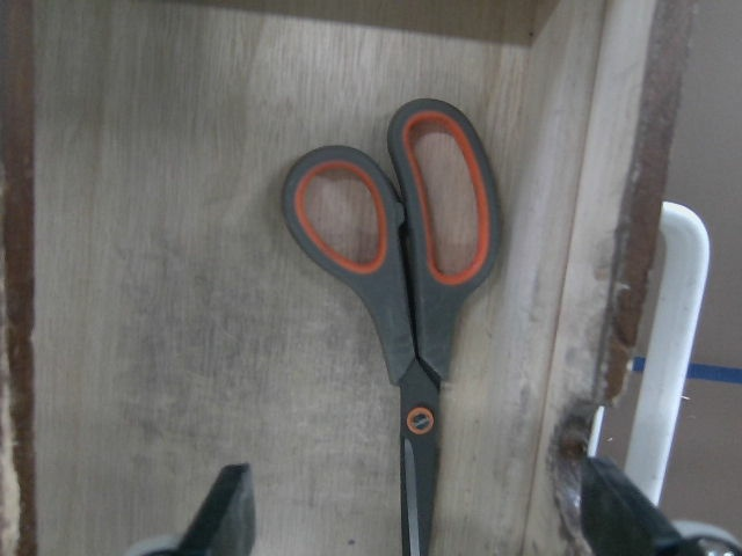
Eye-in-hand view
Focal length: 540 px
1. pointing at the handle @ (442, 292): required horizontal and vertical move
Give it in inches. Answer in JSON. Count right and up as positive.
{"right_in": 0.5, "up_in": 1.9}
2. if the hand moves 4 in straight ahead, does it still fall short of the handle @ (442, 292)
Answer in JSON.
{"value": false}
